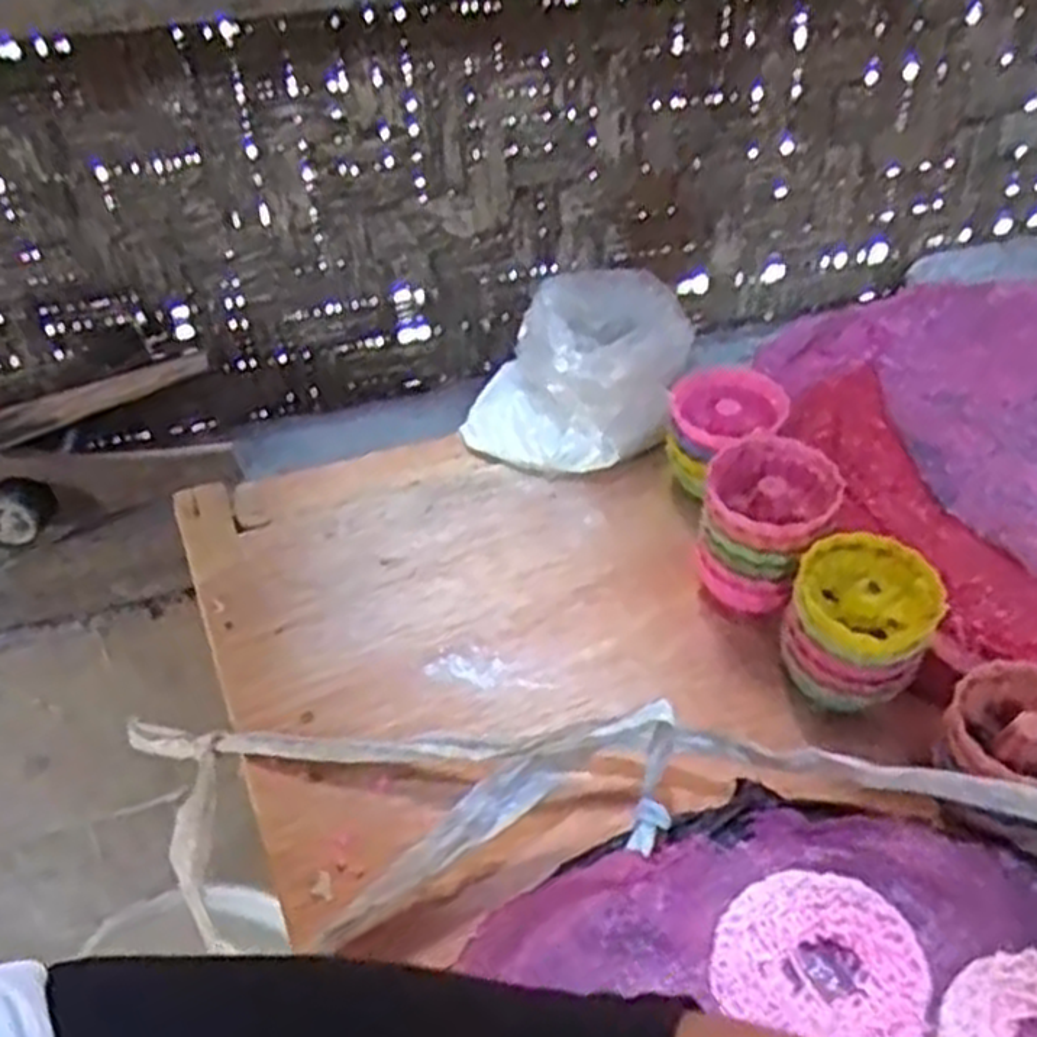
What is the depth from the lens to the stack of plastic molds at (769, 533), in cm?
54.9
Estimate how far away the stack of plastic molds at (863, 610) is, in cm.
51.0
